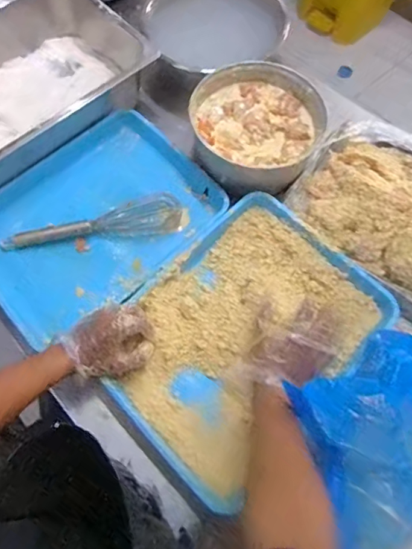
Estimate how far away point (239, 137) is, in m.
0.783
